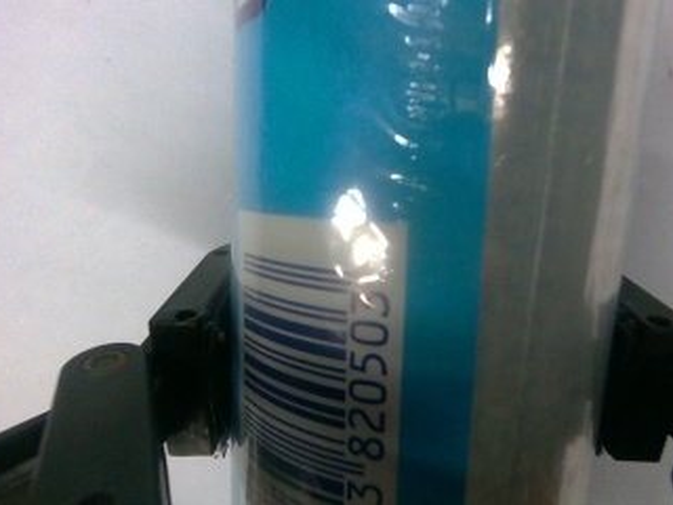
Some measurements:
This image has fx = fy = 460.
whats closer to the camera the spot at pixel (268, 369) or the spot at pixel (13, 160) The spot at pixel (268, 369), it seems.
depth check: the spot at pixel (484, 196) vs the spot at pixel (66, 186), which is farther The spot at pixel (66, 186) is further.
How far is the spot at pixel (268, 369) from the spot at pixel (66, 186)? About 85 mm apart.
